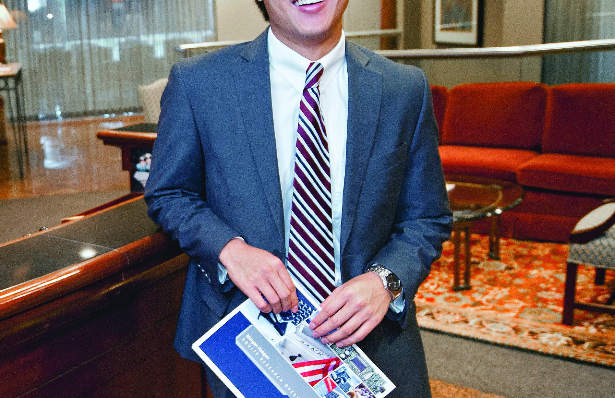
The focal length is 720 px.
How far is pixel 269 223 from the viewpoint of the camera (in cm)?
126

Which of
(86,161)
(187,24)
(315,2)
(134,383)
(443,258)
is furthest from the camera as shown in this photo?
(187,24)

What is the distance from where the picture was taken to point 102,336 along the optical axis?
1.56 m

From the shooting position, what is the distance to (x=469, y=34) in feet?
29.4

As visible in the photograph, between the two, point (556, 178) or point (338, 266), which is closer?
point (338, 266)

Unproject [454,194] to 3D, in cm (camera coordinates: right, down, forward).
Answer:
(90, -3, 448)

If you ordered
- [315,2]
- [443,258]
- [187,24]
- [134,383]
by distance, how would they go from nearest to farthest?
1. [315,2]
2. [134,383]
3. [443,258]
4. [187,24]

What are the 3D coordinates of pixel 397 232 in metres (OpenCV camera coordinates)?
(0.17, 0.06, 1.39)

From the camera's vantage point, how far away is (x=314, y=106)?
126 cm

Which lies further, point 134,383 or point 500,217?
point 500,217

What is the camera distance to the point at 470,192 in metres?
4.54

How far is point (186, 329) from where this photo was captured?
1361mm

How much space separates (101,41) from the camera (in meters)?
12.9

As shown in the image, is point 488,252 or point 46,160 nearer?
point 488,252

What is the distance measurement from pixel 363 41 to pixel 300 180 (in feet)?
27.5

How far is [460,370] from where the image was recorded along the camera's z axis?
10.6 ft

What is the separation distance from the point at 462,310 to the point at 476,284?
414 millimetres

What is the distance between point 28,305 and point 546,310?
3127 millimetres

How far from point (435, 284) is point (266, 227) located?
10.4 feet

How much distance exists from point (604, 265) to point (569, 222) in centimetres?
152

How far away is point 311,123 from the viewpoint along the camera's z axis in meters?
1.26

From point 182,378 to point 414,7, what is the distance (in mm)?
8840

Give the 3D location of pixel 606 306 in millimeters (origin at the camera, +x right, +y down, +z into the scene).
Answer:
(1416, 512, 3527)
